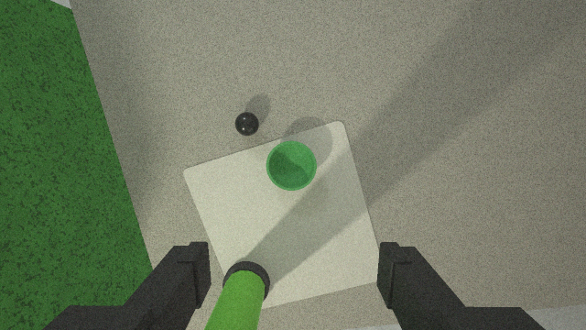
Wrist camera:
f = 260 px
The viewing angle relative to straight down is 12 degrees.
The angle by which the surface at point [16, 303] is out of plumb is 0 degrees.
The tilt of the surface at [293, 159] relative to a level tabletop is 1 degree.
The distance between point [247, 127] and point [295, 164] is 10.5 cm.
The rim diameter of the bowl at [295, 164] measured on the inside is 7.4 cm.
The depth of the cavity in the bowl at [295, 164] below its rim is 3.3 cm.
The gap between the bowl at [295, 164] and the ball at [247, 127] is 4.1 cm.
